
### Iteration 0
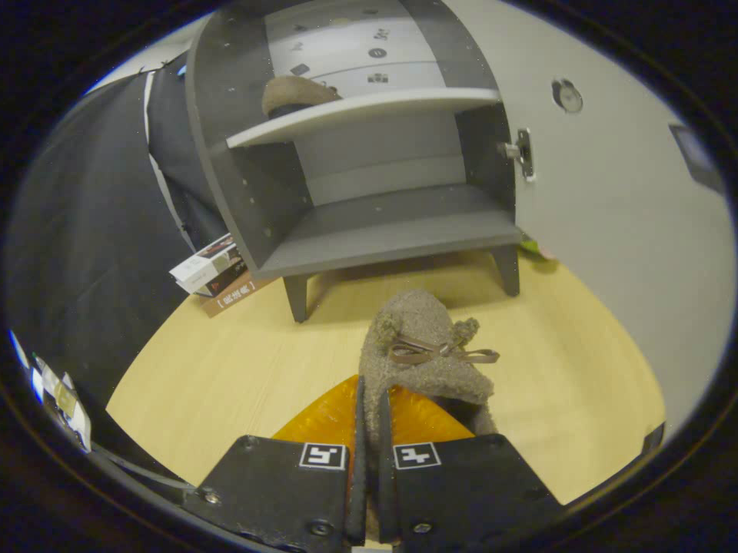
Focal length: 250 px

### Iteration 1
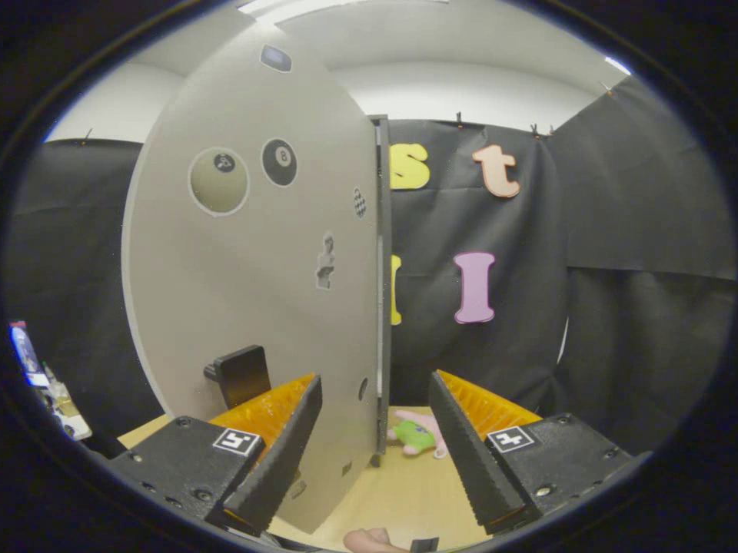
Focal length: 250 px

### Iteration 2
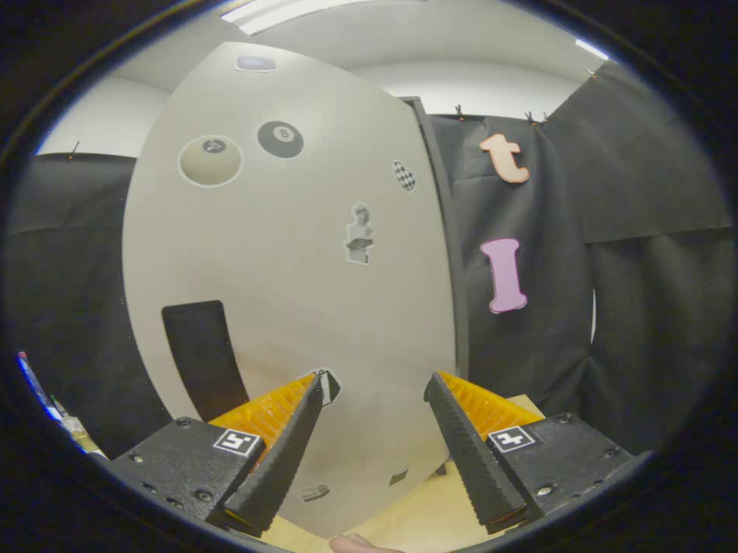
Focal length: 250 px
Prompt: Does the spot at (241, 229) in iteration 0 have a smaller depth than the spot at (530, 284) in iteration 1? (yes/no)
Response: yes

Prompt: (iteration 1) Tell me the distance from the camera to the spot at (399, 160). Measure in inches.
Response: 36.5

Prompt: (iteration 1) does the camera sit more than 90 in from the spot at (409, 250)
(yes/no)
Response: no

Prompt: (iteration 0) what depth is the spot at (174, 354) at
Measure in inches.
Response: 14.1

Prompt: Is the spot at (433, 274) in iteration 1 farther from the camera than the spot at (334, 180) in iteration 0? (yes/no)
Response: yes

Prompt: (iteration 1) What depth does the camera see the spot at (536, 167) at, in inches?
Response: 32.1

